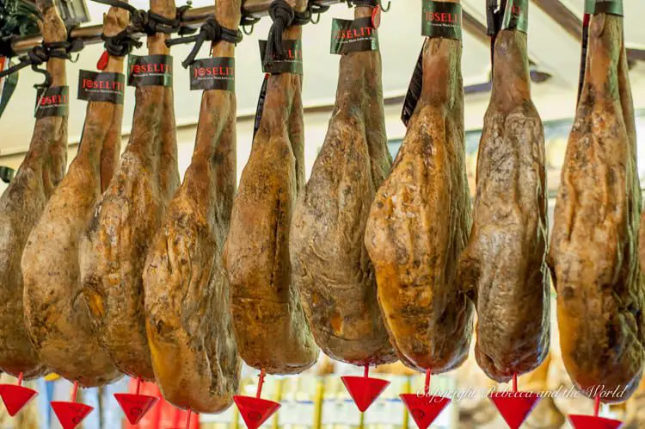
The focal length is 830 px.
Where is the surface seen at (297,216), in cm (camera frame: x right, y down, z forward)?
(-5, 0, 179)

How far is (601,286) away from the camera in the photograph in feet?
4.80

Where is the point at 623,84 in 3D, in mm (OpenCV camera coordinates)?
(595, -255, 1632)

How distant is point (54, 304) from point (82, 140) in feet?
1.53

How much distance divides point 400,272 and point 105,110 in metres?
1.13

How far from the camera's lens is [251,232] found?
74.5 inches

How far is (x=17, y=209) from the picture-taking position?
238cm

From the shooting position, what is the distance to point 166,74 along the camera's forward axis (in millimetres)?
2236

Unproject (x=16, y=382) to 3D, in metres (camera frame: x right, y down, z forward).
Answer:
(-1.84, 1.01, 4.99)

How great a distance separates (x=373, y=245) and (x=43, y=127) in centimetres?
131

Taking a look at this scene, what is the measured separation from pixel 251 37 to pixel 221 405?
7.55 ft

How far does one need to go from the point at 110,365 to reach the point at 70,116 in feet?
10.4

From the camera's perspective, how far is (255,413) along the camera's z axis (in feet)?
6.24

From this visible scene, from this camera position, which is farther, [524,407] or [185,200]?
[185,200]

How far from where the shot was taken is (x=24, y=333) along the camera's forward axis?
2.38 metres

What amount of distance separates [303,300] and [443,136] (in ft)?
1.53

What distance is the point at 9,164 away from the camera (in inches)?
232

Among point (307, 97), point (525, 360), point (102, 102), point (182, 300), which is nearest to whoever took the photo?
point (525, 360)

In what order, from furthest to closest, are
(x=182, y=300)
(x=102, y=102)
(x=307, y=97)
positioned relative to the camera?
(x=307, y=97) > (x=102, y=102) > (x=182, y=300)

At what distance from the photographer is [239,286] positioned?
6.20 ft

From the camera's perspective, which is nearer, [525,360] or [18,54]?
[525,360]

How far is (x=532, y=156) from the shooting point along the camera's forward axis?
1.61m

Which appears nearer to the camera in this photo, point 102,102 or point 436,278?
point 436,278
